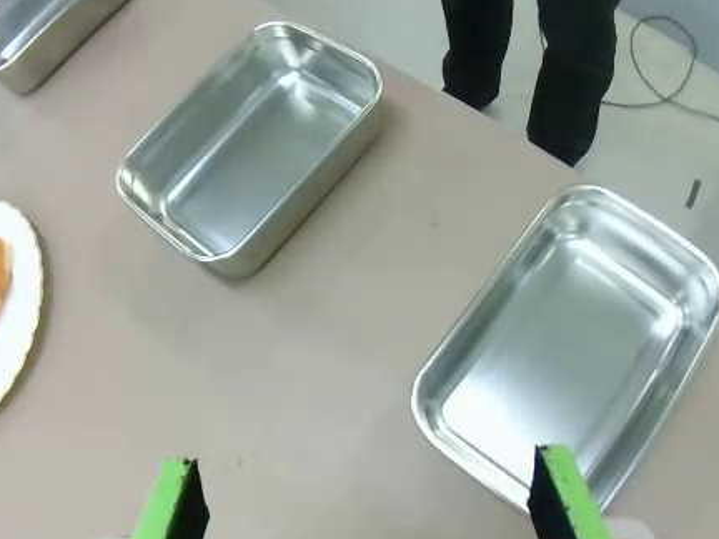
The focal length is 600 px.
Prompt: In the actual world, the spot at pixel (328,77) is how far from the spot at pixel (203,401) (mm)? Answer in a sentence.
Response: The distance of the spot at pixel (328,77) from the spot at pixel (203,401) is about 261 millimeters.

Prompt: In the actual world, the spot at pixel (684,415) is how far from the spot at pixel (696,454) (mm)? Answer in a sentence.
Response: The distance of the spot at pixel (684,415) from the spot at pixel (696,454) is about 27 millimeters.

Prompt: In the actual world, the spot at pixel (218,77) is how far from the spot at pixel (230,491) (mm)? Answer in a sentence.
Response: The distance of the spot at pixel (218,77) from the spot at pixel (230,491) is about 302 millimeters.

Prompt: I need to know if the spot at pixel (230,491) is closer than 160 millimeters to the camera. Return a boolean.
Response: false

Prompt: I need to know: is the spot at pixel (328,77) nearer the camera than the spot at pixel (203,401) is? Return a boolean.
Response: false

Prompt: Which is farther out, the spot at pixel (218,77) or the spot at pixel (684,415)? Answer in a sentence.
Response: Comparing the spot at pixel (218,77) with the spot at pixel (684,415), the object at greater depth is the spot at pixel (218,77).

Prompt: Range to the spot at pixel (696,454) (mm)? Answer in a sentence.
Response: The scene depth at the spot at pixel (696,454) is 330 millimeters.

